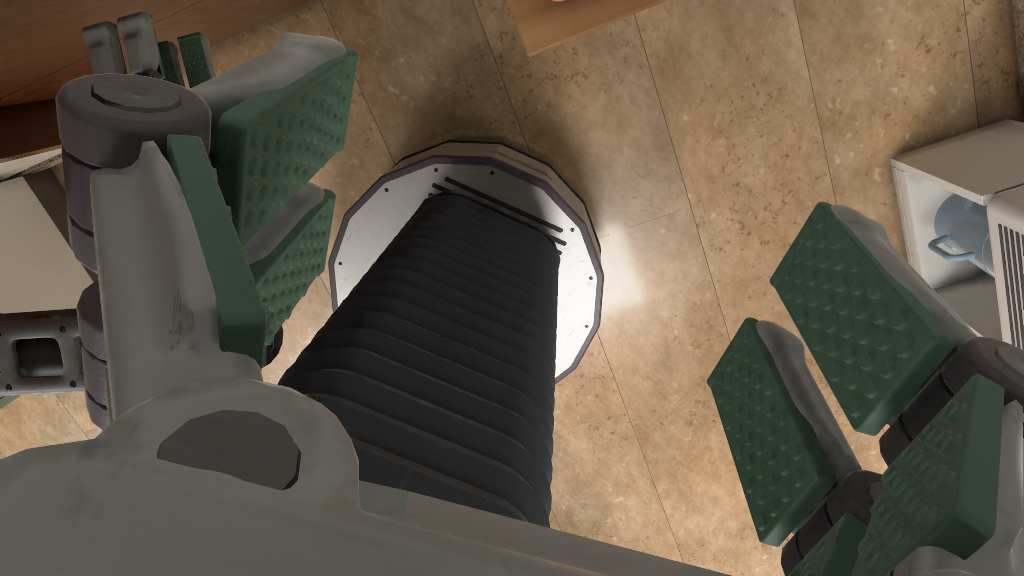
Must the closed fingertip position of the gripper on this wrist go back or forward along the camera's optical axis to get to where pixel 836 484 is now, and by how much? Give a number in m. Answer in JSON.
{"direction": "back", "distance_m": 0.018}

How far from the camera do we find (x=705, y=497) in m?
1.809

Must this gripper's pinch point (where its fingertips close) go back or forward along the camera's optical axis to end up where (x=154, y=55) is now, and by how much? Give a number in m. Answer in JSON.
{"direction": "forward", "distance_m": 0.325}

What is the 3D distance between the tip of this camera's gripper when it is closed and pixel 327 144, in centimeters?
4.8

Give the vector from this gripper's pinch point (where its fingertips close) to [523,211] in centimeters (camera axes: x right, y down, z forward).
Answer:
(1.4, -14.6, 112.8)

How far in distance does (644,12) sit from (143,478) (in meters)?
1.461

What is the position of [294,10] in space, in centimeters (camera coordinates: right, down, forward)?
(-48.0, -61.2, 138.9)

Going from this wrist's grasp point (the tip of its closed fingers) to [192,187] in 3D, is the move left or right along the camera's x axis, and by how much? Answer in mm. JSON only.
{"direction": "left", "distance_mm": 41}

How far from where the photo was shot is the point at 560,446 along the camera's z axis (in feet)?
5.843

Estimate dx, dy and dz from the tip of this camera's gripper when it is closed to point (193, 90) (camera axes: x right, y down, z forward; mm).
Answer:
(-51, -19, -45)

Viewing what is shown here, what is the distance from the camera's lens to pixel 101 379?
0.292 feet

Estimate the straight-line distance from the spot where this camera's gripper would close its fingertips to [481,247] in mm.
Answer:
932

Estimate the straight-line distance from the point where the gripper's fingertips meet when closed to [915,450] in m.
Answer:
0.070

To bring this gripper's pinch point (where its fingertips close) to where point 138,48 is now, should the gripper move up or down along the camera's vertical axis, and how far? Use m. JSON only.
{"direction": "up", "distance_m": 0.163}

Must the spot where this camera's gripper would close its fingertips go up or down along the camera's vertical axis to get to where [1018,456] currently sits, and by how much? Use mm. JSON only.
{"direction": "down", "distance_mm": 25}

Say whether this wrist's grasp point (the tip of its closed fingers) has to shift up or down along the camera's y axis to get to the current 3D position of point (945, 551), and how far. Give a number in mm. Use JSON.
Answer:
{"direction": "down", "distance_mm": 32}

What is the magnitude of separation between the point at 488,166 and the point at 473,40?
346 millimetres

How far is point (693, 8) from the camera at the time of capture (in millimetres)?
1324

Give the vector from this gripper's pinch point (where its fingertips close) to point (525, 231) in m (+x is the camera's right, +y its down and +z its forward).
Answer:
(0.018, -0.104, 1.102)
